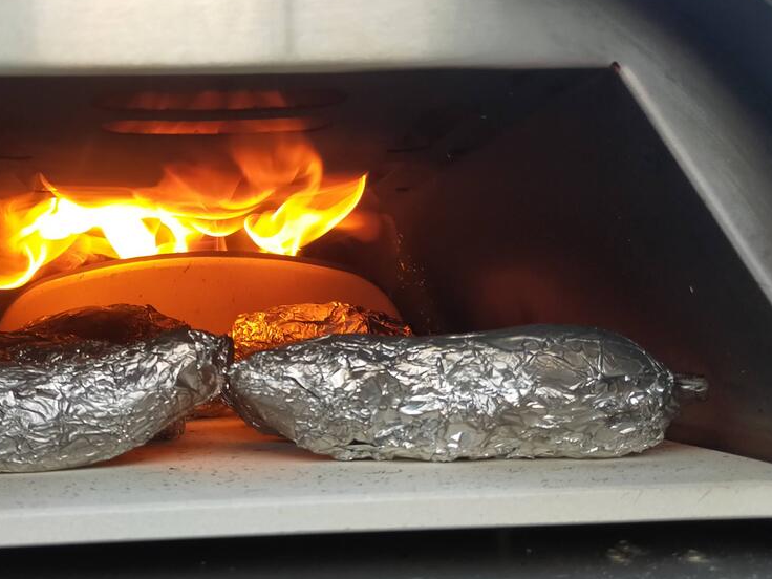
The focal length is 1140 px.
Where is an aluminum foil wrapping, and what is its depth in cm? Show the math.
Position in the image: (462, 393)
Endpoints: (228, 393), (700, 390)
Apparent size = √((700 − 228)² + (393 − 390)²) = 472 px
Real size ≈ 17.0 cm
Depth = focal length × real size ÷ apparent size = 1140 × 17.0 ÷ 472 = 41.1 cm
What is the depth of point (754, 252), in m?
0.379
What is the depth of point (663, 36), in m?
0.393
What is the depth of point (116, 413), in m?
0.409
